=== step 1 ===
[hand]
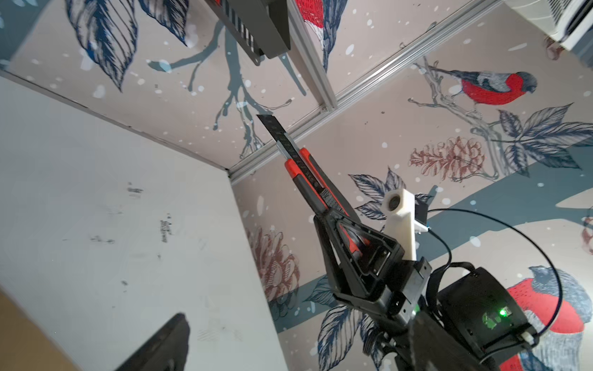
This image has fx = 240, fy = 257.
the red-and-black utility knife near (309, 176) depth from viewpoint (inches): 9.5
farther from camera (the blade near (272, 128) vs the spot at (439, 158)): spot at (439, 158)
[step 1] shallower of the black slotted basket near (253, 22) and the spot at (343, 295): spot at (343, 295)
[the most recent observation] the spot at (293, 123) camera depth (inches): 31.6
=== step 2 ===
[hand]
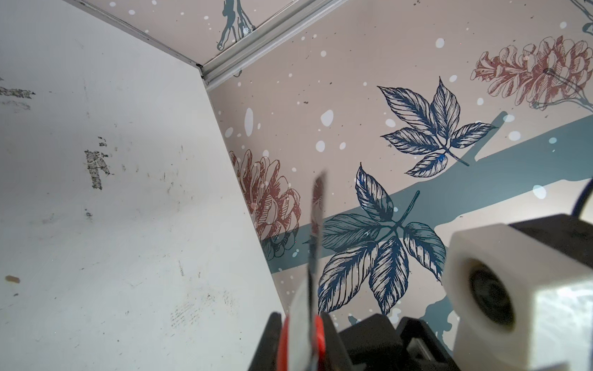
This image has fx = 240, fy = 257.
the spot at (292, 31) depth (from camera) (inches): 21.8
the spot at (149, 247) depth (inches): 12.2
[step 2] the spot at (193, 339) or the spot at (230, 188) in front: spot at (193, 339)
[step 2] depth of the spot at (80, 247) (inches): 9.6
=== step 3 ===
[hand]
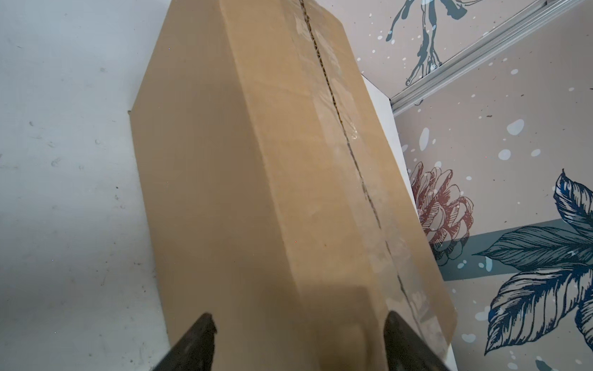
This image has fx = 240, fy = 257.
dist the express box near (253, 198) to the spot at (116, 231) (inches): 6.5
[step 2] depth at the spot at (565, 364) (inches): 2.6
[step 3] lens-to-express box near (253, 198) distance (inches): 3.5
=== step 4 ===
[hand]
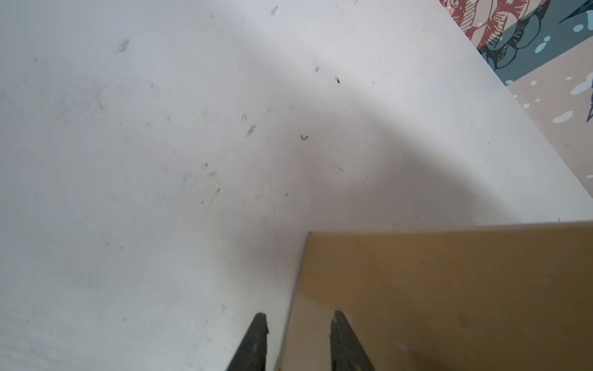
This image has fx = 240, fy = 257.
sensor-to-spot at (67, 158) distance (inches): 5.5
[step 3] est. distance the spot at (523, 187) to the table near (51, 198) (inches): 29.1
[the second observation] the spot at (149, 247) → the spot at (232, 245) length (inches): 6.6
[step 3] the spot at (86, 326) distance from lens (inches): 6.4
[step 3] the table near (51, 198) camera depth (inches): 6.8
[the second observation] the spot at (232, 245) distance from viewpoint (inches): 18.1
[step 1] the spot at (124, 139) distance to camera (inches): 19.7
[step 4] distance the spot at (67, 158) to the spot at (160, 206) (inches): 2.2
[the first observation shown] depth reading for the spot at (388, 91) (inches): 28.6
